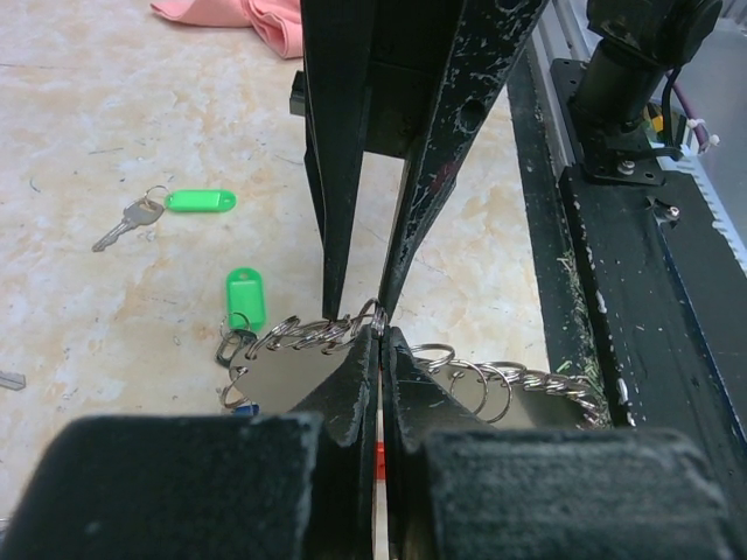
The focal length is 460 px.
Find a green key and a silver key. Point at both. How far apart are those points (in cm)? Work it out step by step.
Green key: at (182, 201), depth ≈ 32.0 cm
Silver key: at (141, 212), depth ≈ 31.6 cm
Difference across the image ≈ 2.9 cm
Depth difference = 32.0 - 31.6 = 0.4 cm
Total distance = √(difference across the image² + depth difference²) = √(2.9² + 0.4²) = 2.9 cm
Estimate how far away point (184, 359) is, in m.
0.25
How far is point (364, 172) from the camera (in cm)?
36.6
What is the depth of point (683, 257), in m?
0.33
